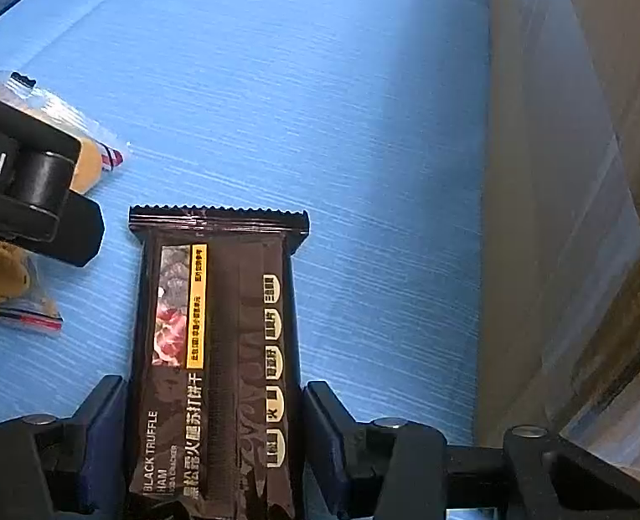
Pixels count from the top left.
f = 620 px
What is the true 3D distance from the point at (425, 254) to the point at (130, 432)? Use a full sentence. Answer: The 3D distance between the point at (425, 254) and the point at (130, 432) comes to 128 millimetres.
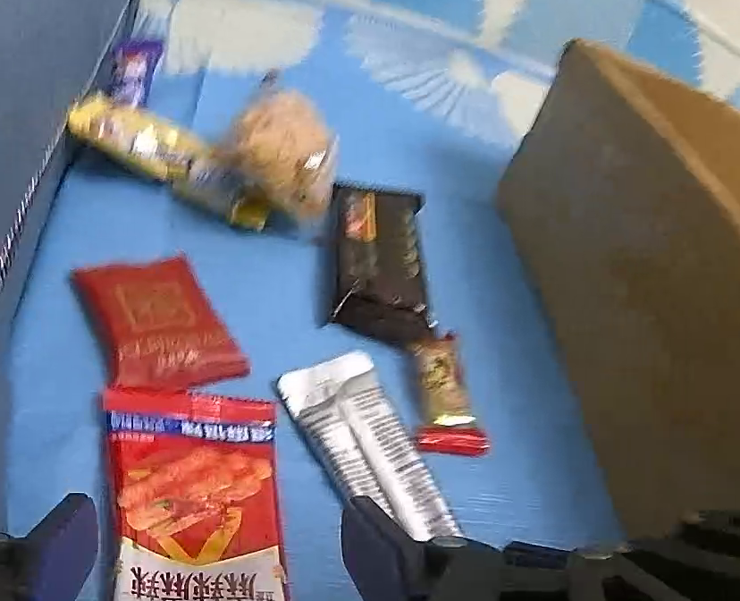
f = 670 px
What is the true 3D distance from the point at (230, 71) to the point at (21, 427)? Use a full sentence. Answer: The 3D distance between the point at (230, 71) and the point at (21, 427) comes to 354 millimetres.
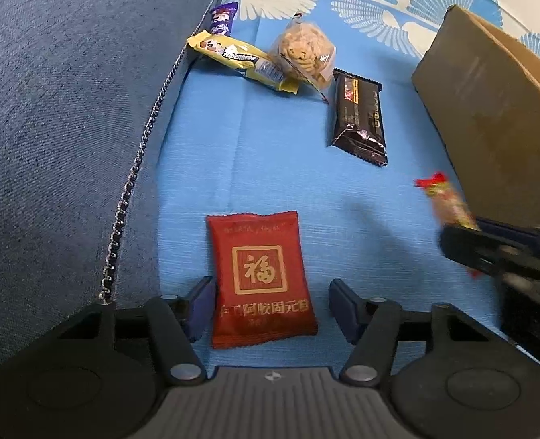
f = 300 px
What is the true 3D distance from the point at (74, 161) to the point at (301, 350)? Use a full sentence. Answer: The 3D distance between the point at (74, 161) and the point at (301, 350) comes to 144 millimetres.
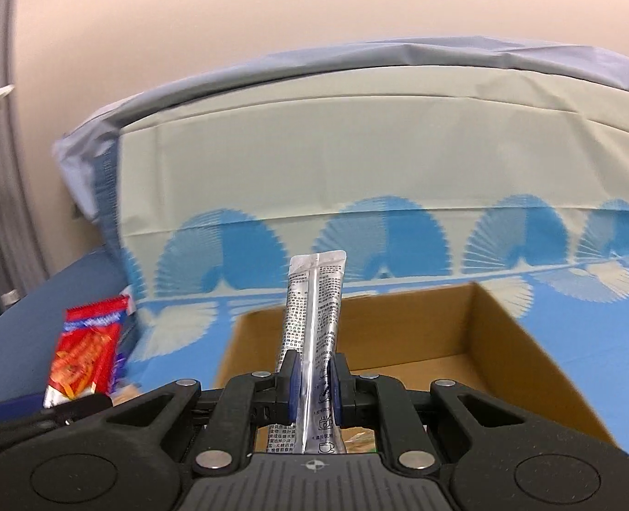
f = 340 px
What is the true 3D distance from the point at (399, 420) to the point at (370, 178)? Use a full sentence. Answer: The 3D distance between the point at (399, 420) and the point at (370, 178) comes to 567 millimetres.
